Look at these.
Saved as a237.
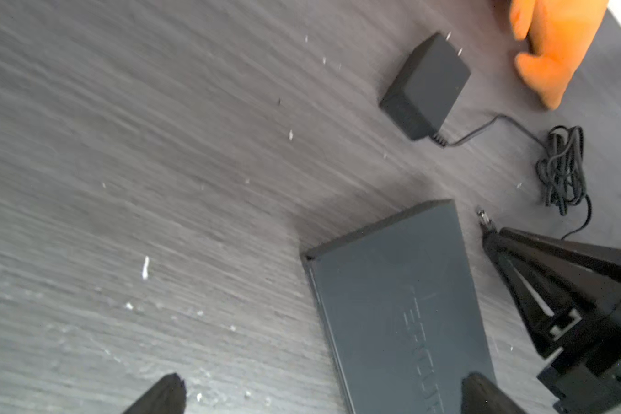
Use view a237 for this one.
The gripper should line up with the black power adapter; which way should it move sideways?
Right
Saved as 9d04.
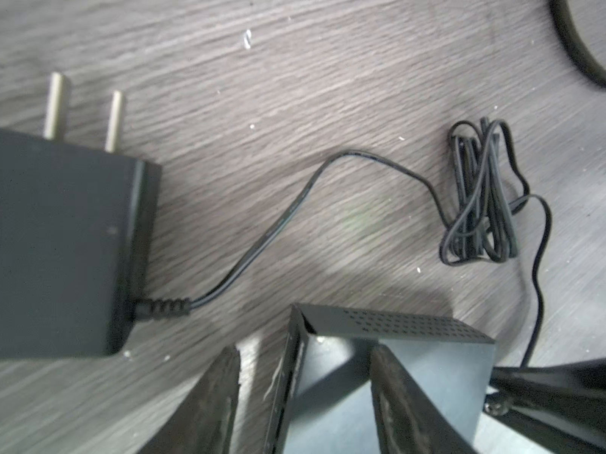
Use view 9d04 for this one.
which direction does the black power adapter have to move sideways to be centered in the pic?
Right
